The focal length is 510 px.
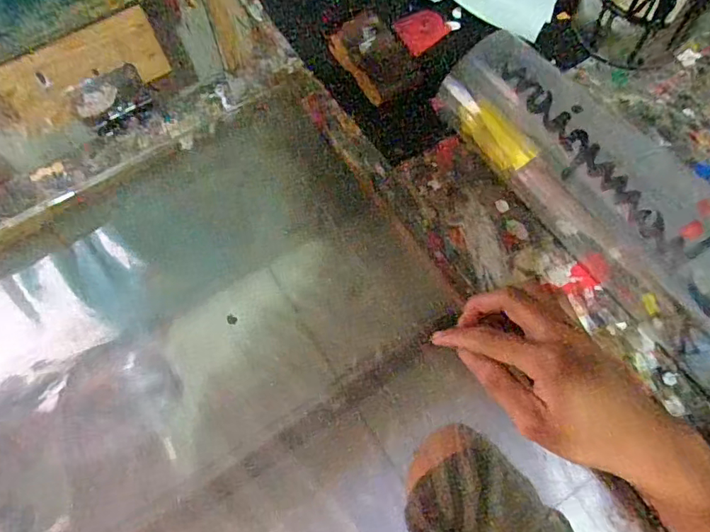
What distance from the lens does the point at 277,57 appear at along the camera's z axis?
1.646ft

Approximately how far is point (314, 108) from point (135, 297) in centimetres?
23.4

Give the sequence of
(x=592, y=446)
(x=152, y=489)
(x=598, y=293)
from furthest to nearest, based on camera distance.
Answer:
(x=152, y=489) > (x=598, y=293) > (x=592, y=446)

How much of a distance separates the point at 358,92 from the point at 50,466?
774 mm

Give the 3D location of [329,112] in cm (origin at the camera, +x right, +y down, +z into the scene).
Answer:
(-2.4, -14.4, 47.8)

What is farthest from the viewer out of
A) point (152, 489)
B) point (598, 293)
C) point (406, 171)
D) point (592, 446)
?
point (152, 489)

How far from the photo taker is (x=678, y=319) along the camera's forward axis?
385mm

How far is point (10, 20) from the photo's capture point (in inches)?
14.52

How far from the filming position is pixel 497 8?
0.49m

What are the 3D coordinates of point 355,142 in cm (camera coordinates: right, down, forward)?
(0.1, -11.3, 46.7)

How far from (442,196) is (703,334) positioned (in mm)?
219

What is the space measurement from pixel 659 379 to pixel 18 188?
549mm

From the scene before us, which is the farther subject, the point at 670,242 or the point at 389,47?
the point at 389,47

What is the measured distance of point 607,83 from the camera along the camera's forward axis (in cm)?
48.1

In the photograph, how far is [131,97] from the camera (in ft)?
1.52

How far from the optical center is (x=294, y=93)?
1.606 feet

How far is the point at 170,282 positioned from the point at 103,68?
63.2 centimetres

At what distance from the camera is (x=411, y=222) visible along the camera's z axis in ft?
1.43

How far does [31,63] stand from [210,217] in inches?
24.19

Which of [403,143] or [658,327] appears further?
[403,143]

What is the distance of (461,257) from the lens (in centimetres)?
41.6

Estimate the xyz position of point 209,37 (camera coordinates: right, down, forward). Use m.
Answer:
(-0.162, -0.257, 0.572)

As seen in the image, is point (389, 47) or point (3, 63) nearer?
point (3, 63)
